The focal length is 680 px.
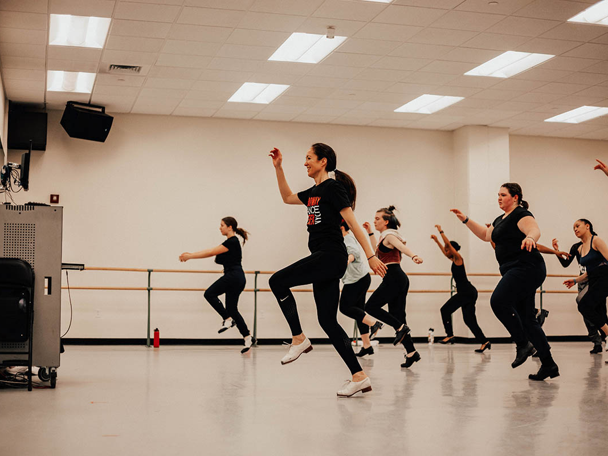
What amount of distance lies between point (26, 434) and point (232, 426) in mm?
878

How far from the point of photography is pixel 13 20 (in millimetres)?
6316

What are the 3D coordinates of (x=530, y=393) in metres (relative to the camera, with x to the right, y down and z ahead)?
(1.46, 1.06, 4.39)

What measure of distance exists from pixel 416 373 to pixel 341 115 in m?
5.37

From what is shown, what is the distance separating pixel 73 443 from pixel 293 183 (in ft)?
26.3

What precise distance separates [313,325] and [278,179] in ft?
20.4

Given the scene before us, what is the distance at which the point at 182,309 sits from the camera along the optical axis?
9864 millimetres

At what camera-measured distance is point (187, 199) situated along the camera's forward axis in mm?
10051

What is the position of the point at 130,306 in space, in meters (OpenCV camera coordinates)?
(-2.45, 1.11, 9.64)

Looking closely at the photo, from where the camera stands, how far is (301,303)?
33.9ft

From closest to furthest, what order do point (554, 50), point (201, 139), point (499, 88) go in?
1. point (554, 50)
2. point (499, 88)
3. point (201, 139)

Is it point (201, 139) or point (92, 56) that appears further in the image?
point (201, 139)

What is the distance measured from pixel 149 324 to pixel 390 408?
590 centimetres

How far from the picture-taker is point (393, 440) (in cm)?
284

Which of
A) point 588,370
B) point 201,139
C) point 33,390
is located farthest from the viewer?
point 201,139

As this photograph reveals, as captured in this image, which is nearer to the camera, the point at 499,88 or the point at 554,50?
the point at 554,50

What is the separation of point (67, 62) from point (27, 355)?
168 inches

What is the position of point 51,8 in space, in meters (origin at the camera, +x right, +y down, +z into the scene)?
(-2.25, -1.96, 6.10)

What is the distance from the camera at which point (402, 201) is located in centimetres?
1092

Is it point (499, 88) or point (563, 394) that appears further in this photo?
point (499, 88)

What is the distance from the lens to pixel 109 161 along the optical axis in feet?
32.1

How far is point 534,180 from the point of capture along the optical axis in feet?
37.7

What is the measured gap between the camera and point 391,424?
10.5ft
